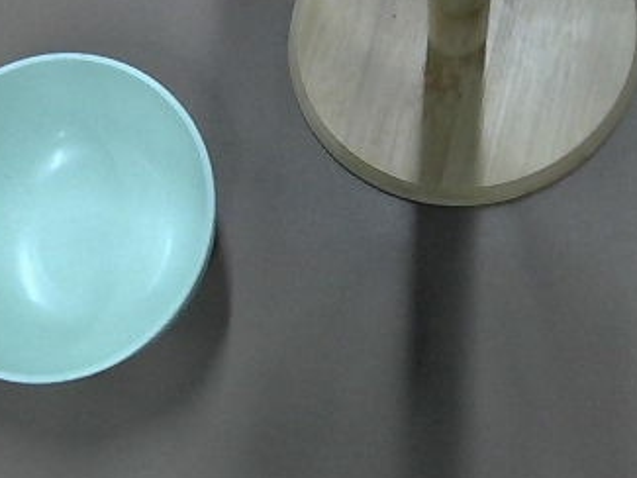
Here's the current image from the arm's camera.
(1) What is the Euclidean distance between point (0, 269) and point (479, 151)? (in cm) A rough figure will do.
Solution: They're about 21 cm apart.
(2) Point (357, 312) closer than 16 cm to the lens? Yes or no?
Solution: No.
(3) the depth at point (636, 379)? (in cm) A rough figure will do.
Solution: It's roughly 37 cm from the lens.
